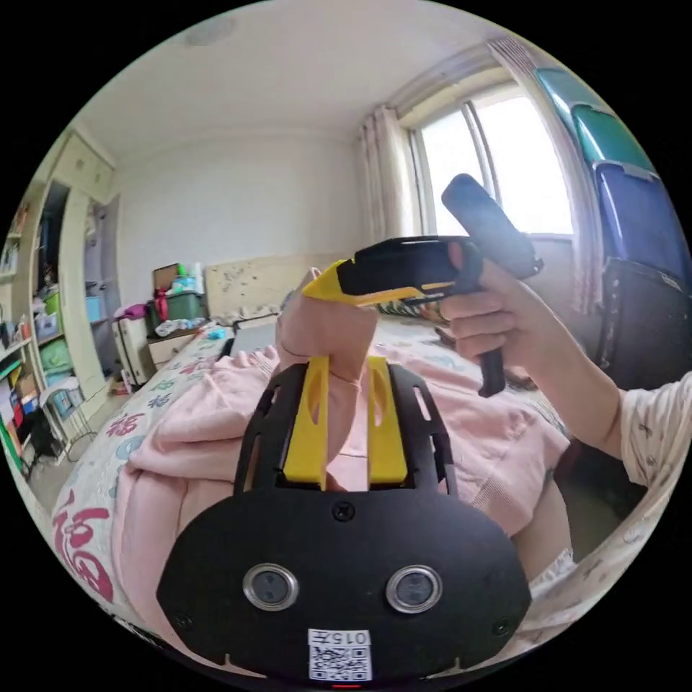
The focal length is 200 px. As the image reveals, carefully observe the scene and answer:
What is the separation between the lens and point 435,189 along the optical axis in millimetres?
2206

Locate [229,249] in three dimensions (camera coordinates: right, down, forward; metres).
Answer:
(-1.821, -1.596, 2.531)

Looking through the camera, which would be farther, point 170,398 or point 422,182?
point 422,182

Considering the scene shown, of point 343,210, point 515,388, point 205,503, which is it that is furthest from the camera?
point 343,210

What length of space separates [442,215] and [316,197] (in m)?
2.090

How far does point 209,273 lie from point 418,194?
11.073 feet

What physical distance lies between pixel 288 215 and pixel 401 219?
1788mm

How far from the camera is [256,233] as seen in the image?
2653 millimetres

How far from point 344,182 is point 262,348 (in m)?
3.686

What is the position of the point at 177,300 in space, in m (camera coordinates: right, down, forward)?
(-2.243, -0.702, 2.030)

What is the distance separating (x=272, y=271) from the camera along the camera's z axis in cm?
288.4

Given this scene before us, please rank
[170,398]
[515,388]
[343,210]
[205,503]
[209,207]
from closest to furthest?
[205,503] → [515,388] → [170,398] → [209,207] → [343,210]

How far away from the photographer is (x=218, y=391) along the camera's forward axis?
20.12 inches

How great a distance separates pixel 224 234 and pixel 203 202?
0.700 meters

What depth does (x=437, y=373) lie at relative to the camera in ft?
1.618

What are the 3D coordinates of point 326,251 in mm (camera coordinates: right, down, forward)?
(-383, -1753, 3223)

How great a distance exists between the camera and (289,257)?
116.37 inches

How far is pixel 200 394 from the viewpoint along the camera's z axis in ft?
1.591

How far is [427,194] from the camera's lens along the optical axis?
232.5 centimetres

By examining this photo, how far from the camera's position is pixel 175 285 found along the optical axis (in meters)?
2.021

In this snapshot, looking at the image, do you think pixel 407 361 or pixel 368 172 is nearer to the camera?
pixel 407 361

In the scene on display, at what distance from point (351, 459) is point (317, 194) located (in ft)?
12.813

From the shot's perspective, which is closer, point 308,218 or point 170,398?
point 170,398
